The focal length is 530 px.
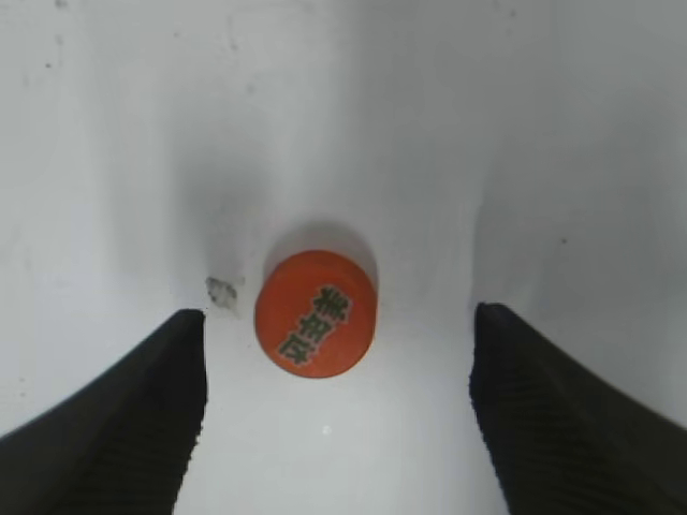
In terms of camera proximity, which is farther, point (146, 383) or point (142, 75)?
point (142, 75)

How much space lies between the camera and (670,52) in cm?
10.8

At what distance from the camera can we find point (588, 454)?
0.070m

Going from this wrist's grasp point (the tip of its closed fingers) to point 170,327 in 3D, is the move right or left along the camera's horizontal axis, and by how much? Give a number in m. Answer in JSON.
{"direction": "left", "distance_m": 0.034}

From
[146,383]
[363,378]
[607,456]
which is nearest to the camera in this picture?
[607,456]

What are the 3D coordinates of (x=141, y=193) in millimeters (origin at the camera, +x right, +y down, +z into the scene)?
(-49, -11, 126)

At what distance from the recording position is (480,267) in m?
0.125

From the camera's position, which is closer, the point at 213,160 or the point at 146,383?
the point at 146,383

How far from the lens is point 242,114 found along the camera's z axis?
4.66 inches

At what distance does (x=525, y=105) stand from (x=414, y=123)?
24 millimetres

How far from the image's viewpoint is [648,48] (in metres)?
0.108

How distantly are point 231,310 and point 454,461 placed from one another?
0.072m

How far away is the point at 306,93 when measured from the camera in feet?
0.380

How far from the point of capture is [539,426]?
86mm

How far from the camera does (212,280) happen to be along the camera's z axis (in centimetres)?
13.1

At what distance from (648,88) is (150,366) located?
112 mm

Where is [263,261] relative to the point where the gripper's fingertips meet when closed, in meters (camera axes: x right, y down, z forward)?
(-0.019, -0.020, 0.008)

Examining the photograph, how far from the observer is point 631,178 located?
0.116 m

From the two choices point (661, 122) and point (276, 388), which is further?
point (276, 388)

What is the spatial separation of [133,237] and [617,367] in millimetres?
123

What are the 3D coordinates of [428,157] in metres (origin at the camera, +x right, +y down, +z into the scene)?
(0.019, -0.018, 0.118)

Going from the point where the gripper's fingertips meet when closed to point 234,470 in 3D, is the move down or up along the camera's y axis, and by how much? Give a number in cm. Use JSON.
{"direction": "down", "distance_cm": 4.0}

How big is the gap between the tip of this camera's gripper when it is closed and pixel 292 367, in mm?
12

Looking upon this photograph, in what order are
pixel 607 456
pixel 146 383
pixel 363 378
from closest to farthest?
1. pixel 607 456
2. pixel 146 383
3. pixel 363 378

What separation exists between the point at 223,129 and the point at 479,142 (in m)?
0.057

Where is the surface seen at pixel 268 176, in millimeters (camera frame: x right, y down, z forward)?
(-18, -14, 122)

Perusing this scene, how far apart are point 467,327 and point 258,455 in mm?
68
